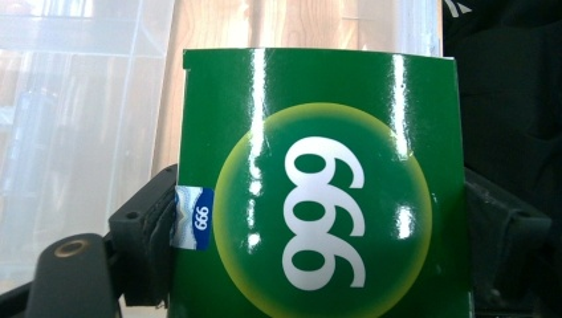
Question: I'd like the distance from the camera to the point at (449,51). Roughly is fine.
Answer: The camera depth at the point at (449,51) is 0.27 m.

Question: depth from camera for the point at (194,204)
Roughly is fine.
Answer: The range from the camera to the point at (194,204) is 0.07 m.

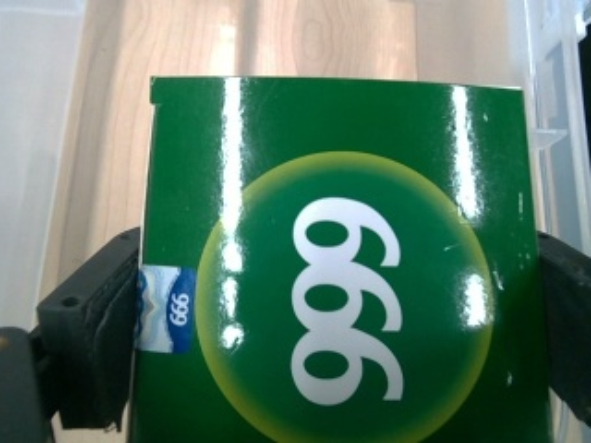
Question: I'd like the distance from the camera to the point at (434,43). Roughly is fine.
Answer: The camera depth at the point at (434,43) is 0.22 m.

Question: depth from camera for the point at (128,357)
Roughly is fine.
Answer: The range from the camera to the point at (128,357) is 0.07 m.

